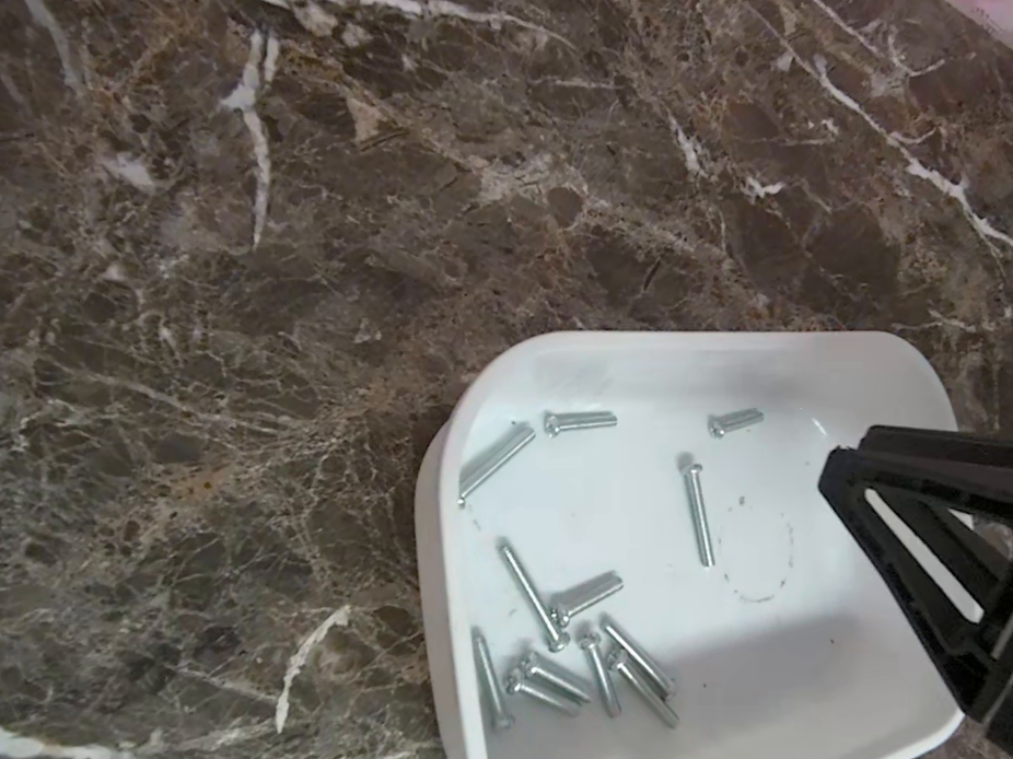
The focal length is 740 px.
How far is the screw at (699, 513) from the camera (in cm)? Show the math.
True span ≈ 4.6 cm
Edges: (688, 454), (710, 565)
Apparent span = √((710 - 688)² + (565 - 454)²) = 113 px
Distance from the camera = focal length · true span / apparent span = 740 · 4.6 / 113 = 30.1 cm
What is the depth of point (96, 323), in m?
0.214
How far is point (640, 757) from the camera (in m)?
0.288
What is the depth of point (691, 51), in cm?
34.0
